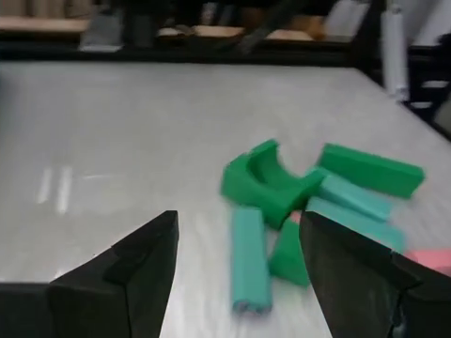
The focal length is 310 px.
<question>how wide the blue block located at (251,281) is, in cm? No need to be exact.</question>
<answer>Just about 2 centimetres.</answer>
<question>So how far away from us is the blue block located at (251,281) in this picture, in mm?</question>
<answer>About 192 millimetres.</answer>
